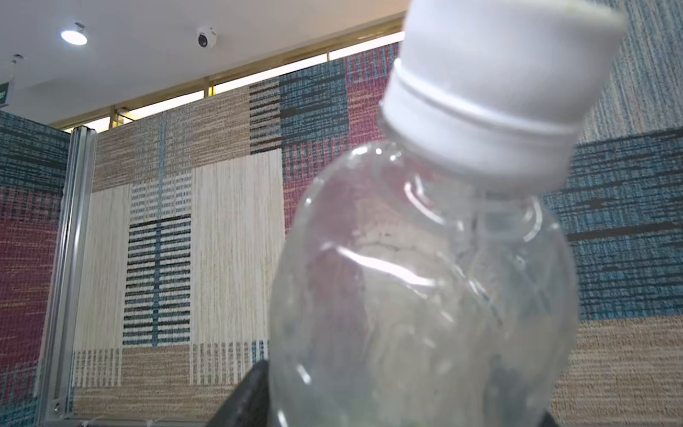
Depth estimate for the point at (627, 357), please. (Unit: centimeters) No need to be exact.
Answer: about 42 centimeters
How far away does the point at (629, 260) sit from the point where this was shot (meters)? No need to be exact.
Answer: about 0.42 meters
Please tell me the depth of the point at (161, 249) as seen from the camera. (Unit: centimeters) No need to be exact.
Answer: about 72 centimeters
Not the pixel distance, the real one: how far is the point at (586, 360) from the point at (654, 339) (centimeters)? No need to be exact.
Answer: about 8 centimeters
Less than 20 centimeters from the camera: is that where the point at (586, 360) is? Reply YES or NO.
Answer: NO
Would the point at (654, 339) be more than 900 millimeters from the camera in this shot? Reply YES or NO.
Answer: NO
